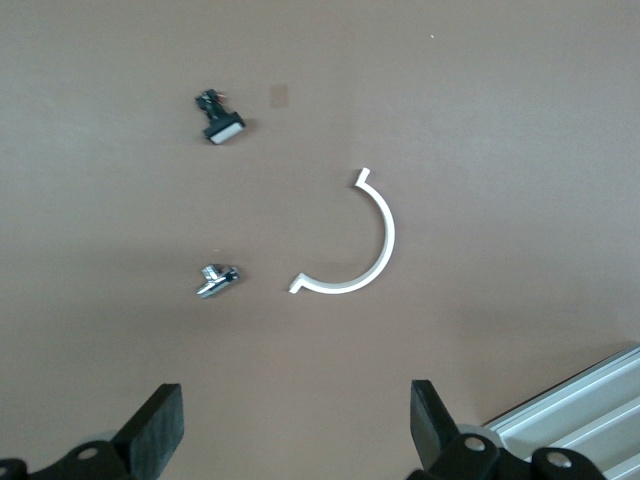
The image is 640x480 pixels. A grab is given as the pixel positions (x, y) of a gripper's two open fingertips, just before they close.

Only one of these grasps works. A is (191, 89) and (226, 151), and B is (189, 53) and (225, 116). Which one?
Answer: A

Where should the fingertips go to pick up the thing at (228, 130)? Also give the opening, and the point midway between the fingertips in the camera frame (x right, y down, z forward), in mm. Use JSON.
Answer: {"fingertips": [[195, 134], [248, 107]], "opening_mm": 77, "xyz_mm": [-132, -160, 504]}

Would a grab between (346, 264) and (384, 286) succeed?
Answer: Yes

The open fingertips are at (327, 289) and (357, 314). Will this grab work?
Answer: No

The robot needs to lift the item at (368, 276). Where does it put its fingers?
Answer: [[370, 255], [389, 267]]

